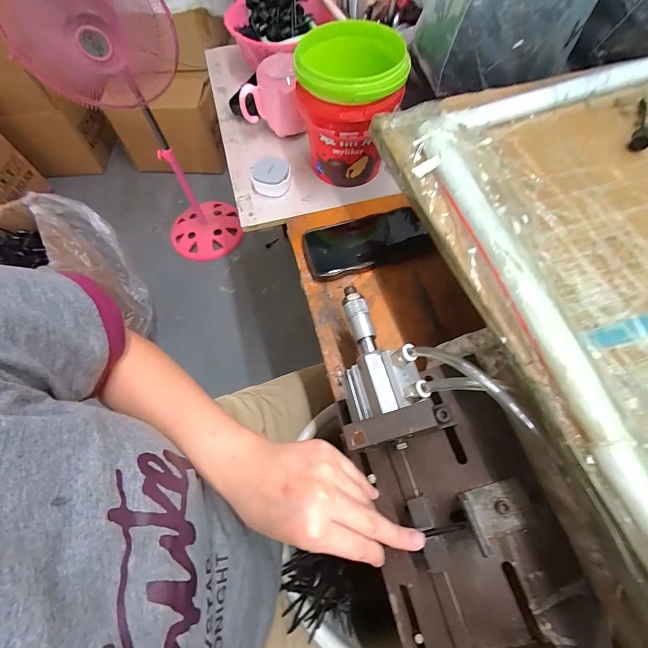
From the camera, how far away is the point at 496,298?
0.799 feet

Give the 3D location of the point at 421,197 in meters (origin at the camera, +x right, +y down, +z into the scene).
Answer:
(0.089, -0.115, 0.300)

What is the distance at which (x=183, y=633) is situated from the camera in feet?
0.630

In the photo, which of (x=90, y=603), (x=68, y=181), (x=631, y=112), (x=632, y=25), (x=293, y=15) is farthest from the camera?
(x=68, y=181)

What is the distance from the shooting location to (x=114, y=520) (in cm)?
17.8

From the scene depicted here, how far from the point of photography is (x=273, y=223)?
48.6 centimetres

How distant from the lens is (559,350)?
210 mm

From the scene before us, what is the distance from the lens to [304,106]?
41.8cm

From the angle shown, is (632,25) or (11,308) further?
(632,25)

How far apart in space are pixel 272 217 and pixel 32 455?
1.301ft

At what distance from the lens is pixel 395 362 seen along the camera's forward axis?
28.1 cm

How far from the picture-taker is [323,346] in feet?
1.284

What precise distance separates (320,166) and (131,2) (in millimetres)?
713

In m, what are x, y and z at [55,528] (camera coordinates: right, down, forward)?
(-0.127, 0.097, 0.156)

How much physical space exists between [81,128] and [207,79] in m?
0.629

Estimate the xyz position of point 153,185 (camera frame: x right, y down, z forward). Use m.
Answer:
(-0.776, -0.631, 1.504)

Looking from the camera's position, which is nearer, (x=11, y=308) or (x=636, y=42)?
(x=11, y=308)

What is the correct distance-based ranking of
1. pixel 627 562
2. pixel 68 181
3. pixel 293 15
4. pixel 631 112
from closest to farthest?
pixel 627 562, pixel 631 112, pixel 293 15, pixel 68 181

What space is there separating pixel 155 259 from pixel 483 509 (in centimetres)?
141.2

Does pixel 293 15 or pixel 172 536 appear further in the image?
pixel 293 15

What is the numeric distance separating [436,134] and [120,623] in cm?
41.1

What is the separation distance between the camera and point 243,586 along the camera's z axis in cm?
27.8

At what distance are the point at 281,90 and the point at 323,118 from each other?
117 millimetres
